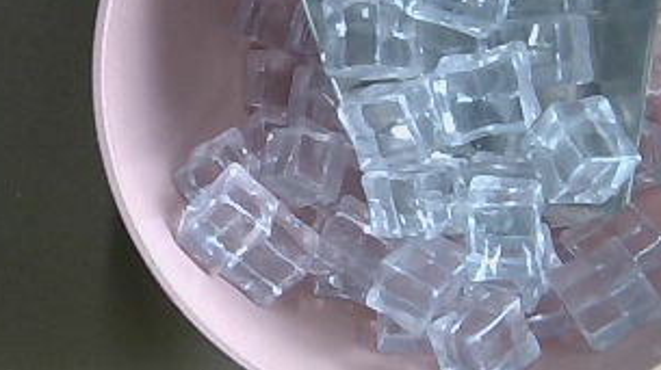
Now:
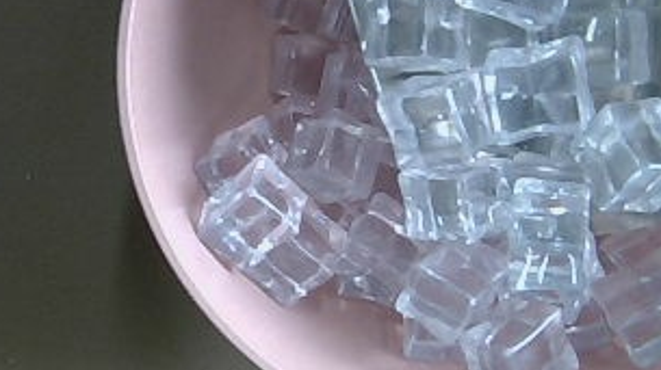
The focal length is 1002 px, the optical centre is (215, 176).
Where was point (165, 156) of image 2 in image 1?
[143, 168]
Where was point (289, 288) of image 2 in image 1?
[266, 289]
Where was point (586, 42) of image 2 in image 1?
[529, 46]
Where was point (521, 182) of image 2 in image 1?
[476, 180]
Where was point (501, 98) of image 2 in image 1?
[456, 101]
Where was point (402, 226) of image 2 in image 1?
[368, 225]
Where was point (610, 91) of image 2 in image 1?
[553, 91]
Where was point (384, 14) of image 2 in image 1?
[341, 27]
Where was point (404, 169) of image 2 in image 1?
[367, 172]
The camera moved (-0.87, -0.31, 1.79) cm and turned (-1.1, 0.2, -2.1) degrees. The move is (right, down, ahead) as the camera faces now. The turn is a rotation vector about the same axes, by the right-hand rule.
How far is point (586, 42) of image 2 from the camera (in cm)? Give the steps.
Match in image 1: (529, 46)
Lens distortion: small
Corrected for the turn = (529, 46) rotated by (1.1, -0.2, 2.1) degrees = (531, 38)
Parallax in x = 531 - 586 = -55 px
Pixels from centre = 531 - 215 = 316 px
Depth = (focal length · move right - pixels from centre · move ahead) / parallax = (1002 · (-0.87) - 316 · 1.79) / (-55) = (-871.74 - 565.64) / (-55) = -1437.38 / (-55) = 26.1 cm
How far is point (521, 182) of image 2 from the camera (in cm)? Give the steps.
Match in image 1: (476, 180)
Lens distortion: small
Corrected for the turn = (476, 180) rotated by (1.1, -0.2, 2.1) degrees = (472, 170)
Parallax in x = 472 - 521 = -49 px
Pixels from centre = 472 - 215 = 257 px
Depth = (focal length · move right - pixels from centre · move ahead) / parallax = (1002 · (-0.87) - 257 · 1.79) / (-49) = (-871.74 - 460.03) / (-49) = -1331.77 / (-49) = 27.2 cm
